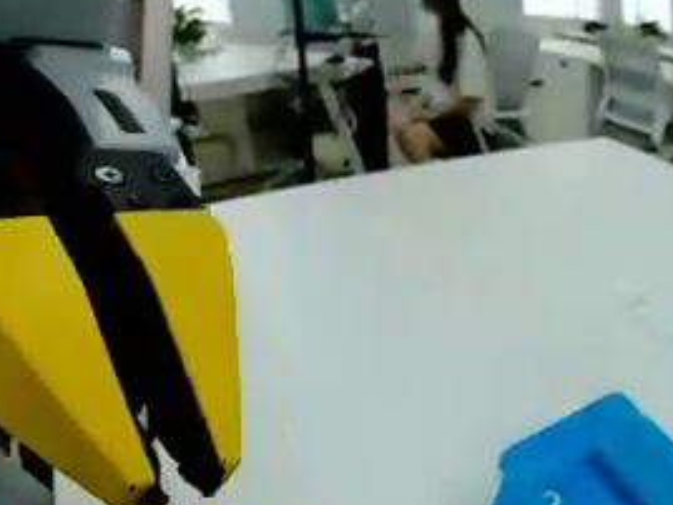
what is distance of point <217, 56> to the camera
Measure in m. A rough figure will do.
I'd say 2.90 m.

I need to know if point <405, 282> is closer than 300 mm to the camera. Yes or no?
No.

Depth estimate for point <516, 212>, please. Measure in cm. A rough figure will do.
74 cm.

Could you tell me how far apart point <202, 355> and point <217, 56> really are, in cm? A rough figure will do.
About 311 cm, straight-line.

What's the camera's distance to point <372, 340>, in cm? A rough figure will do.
About 48 cm from the camera.

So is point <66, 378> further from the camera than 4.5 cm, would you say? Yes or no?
Yes.

